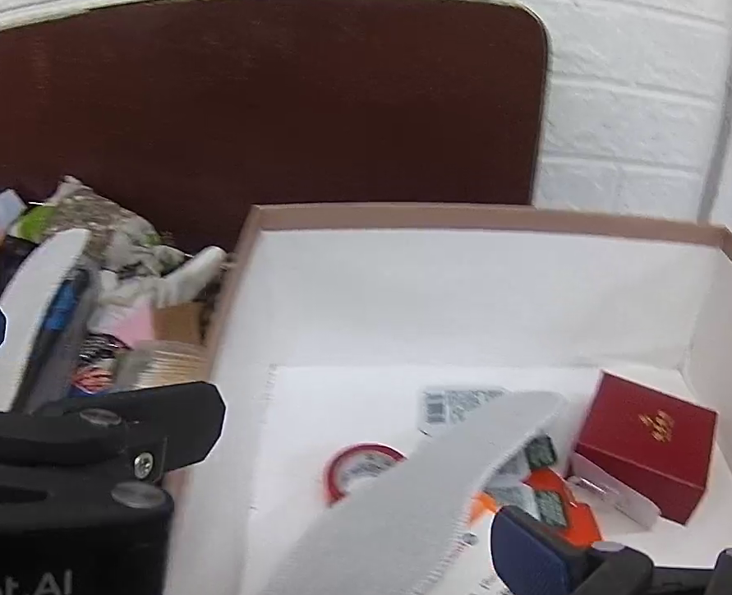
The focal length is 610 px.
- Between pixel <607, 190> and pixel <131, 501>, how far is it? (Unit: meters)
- 0.573 m.
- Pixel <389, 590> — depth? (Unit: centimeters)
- 23.9 cm.
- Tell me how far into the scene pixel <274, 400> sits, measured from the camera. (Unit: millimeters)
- 384 mm.
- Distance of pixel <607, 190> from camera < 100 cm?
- Yes.
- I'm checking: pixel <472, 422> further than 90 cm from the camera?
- No.
